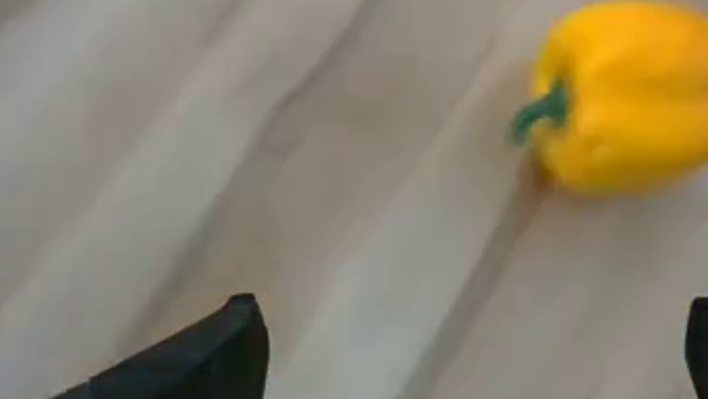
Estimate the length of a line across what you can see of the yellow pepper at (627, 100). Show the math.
True span ≈ 7.1 cm
Edge pixels: (627, 1), (627, 190)
Span in the image = 190 − 1 = 189 px
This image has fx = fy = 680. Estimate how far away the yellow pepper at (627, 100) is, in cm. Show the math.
Depth = focal length × true span / span in the image = 680 × 7.1 / 189 = 25.5 cm
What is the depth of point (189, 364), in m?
0.079
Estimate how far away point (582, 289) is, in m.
0.295
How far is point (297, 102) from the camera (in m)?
0.260
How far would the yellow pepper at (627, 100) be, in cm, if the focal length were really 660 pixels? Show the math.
Depth = focal length × true span / span in the image = 660 × 7.1 / 189 = 24.8 cm
